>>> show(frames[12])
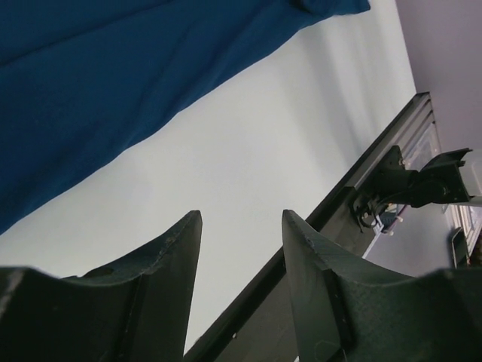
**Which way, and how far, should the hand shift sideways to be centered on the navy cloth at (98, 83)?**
Probably 12.4 centimeters left.

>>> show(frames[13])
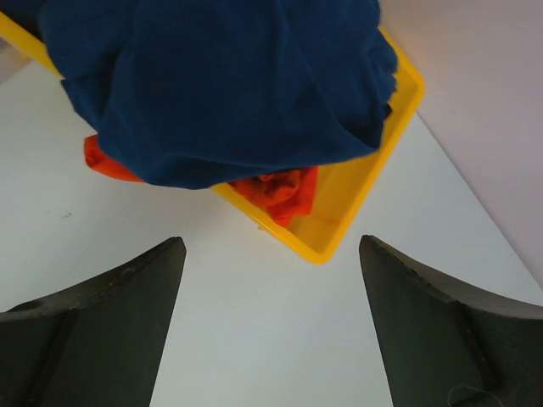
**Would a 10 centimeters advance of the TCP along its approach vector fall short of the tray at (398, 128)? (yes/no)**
Yes

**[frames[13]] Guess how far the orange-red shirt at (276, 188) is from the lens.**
The depth is 27.2 centimeters.

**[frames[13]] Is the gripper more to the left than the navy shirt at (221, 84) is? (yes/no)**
No

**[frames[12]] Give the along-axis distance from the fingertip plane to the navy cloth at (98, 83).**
Looks like 14.8 centimeters.

